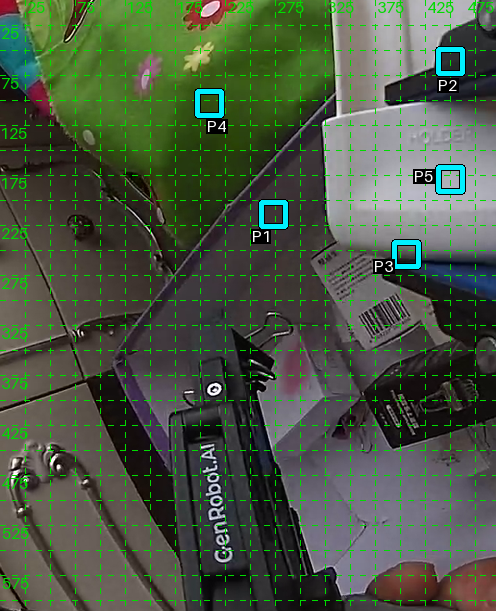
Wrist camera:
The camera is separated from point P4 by 8.6 inches.
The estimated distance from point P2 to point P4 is 6.2 inches.
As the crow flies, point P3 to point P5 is 0.8 inches.
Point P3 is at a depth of 4.3 inches.
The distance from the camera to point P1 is 11.2 inches.
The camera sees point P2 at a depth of 3.2 inches.
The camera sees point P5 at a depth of 3.7 inches.
